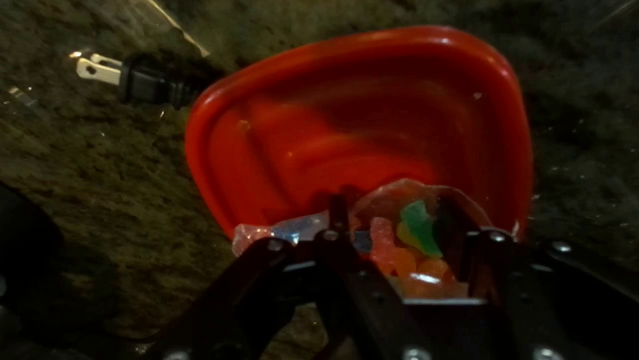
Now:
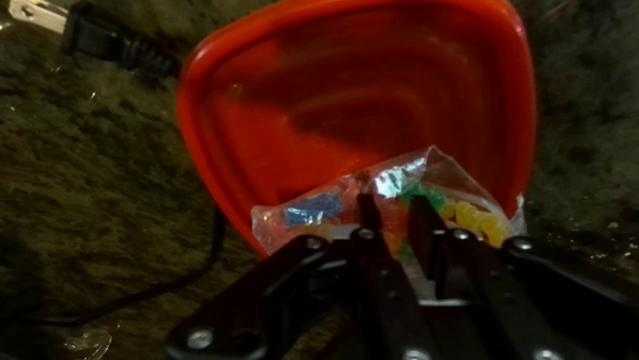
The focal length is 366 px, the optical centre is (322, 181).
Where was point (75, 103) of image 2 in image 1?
[159, 129]
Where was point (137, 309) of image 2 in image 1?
hidden
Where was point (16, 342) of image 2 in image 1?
[93, 345]
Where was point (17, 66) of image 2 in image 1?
[109, 96]
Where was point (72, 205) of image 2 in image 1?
[150, 221]
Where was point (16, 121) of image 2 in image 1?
[105, 146]
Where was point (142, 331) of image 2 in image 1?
hidden
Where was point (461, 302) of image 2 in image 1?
on the gripper
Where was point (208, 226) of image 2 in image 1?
hidden
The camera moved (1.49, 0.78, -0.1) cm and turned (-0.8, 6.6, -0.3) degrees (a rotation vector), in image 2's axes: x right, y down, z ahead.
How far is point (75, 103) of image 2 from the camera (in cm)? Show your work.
Same point in image 1: (159, 129)
Lens distortion: small
Corrected for the turn = (159, 129) rotated by (0.8, -6.6, 0.3) degrees = (105, 119)
Parallax in x = 105 - 75 = 30 px
Pixels from centre = 105 - 322 = -217 px
Depth = (focal length × move right - pixels from centre × move ahead) / parallax = (366 × 1.49 - (-217) × (-0.1)) / 30 = (545.34 - 21.7) / 30 = 523.64 / 30 = 17.5 cm
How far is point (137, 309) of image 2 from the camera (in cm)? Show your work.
Same point in image 1: hidden, so can't triangulate
Depth ≈ 31.0 cm
